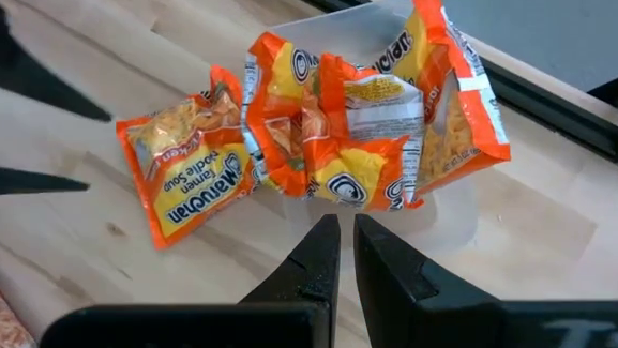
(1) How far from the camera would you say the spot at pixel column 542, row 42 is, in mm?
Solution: Maybe 1126 mm.
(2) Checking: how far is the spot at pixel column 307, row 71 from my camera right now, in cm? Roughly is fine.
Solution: Depth: 20 cm.
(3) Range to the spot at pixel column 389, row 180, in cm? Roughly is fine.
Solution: Approximately 19 cm.
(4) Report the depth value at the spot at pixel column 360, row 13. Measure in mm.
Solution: I'd say 259 mm.
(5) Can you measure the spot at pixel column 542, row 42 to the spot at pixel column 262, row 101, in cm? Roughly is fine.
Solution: The distance is about 128 cm.
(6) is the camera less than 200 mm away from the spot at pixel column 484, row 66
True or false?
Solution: false
